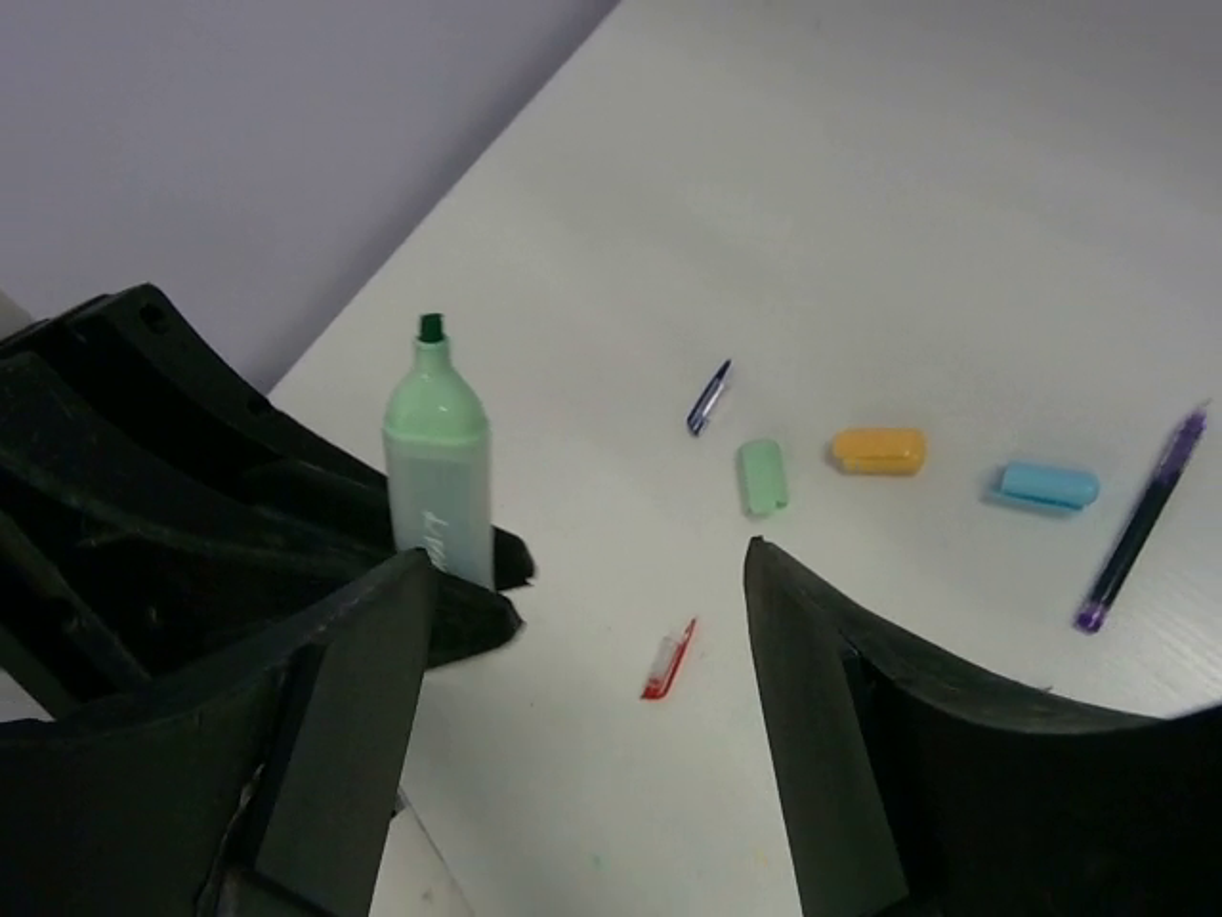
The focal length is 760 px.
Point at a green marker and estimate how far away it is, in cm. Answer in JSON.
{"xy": [434, 425], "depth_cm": 16.0}
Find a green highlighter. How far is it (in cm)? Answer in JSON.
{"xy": [760, 467], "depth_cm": 41.1}
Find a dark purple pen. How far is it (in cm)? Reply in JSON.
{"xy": [1093, 612], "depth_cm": 33.3}
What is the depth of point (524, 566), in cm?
19.7
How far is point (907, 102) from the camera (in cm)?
47.2
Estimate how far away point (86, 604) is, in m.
0.161
